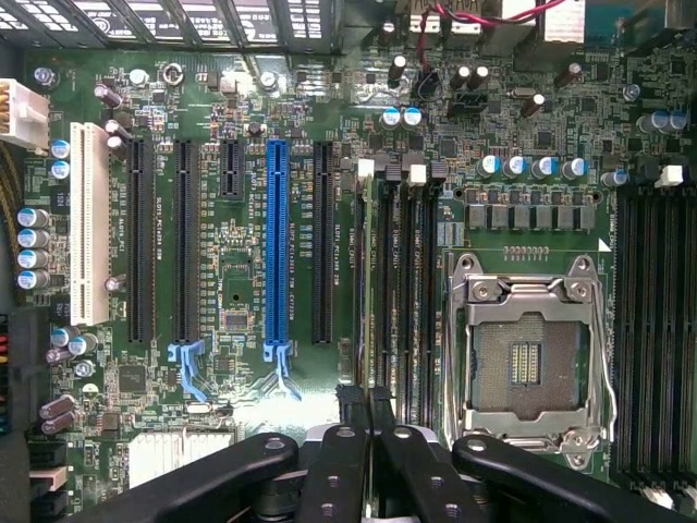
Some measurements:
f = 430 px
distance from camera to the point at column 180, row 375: 0.196 metres.
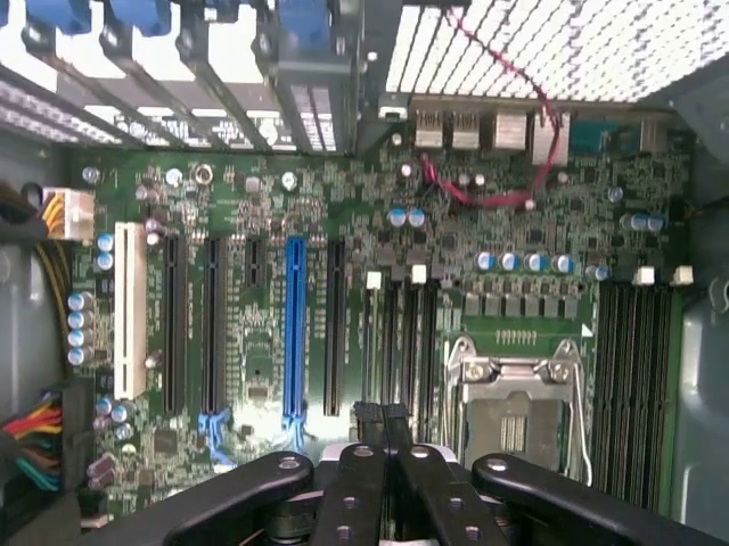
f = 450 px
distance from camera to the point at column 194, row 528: 0.078 metres.
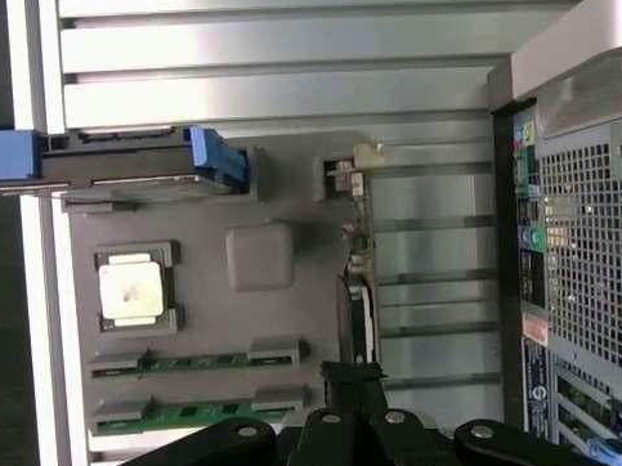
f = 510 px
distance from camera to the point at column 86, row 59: 0.371 metres.
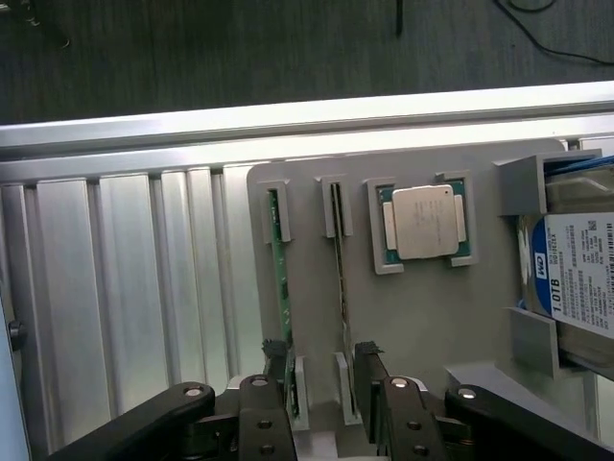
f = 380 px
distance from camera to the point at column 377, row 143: 0.248 metres.
